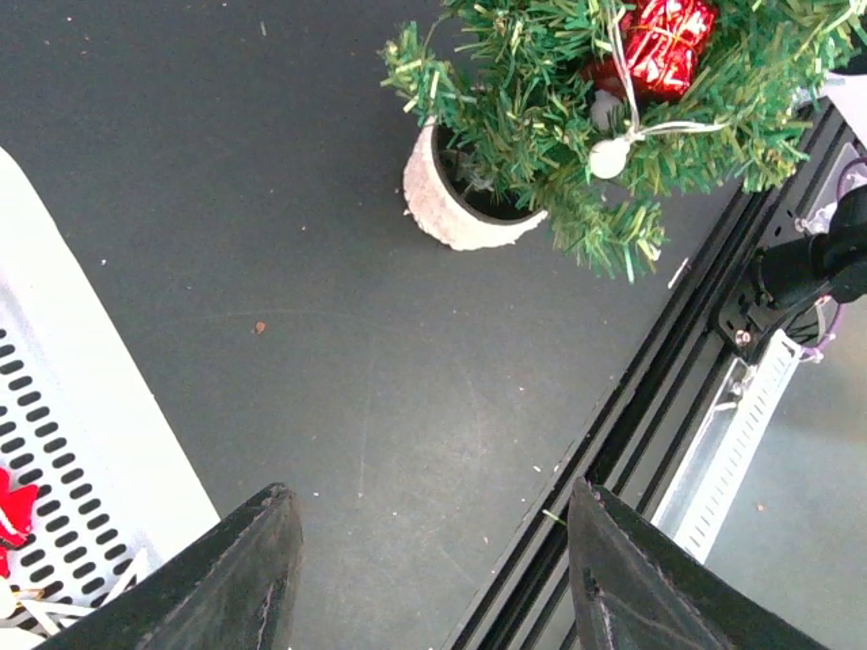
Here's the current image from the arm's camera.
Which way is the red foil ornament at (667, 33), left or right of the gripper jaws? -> Right
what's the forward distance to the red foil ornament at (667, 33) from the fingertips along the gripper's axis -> ~154 mm
